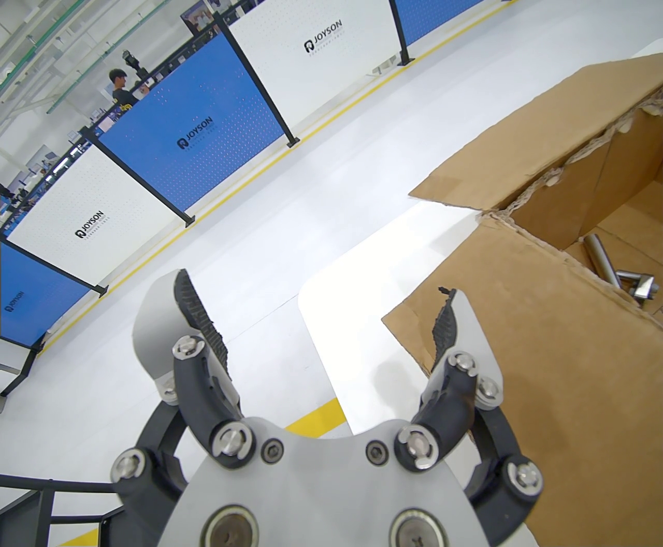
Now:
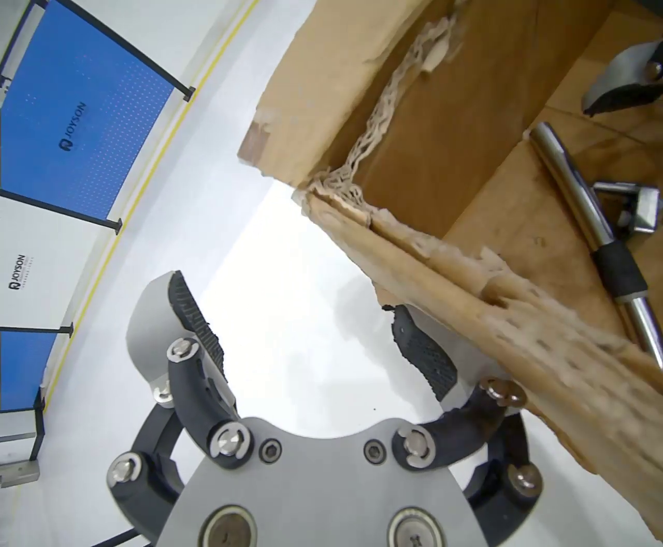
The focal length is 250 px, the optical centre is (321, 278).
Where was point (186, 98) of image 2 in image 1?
[289, 145]
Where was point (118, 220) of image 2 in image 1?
[192, 216]
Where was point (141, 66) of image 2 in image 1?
[266, 109]
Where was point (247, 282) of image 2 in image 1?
[363, 274]
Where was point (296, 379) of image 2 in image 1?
[395, 349]
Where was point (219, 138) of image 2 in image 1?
[306, 181]
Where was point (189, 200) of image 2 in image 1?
[262, 220]
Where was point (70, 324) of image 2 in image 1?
[106, 286]
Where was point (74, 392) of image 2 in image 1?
[77, 348]
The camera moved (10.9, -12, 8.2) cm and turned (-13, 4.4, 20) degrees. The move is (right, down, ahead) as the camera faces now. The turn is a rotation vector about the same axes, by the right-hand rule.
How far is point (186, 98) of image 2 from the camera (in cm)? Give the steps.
In image 1: (289, 145)
Lens distortion: too large to triangulate
Depth ≈ 204.4 cm
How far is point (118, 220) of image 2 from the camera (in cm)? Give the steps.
In image 1: (192, 216)
Lens distortion: too large to triangulate
Depth ≈ 231.8 cm
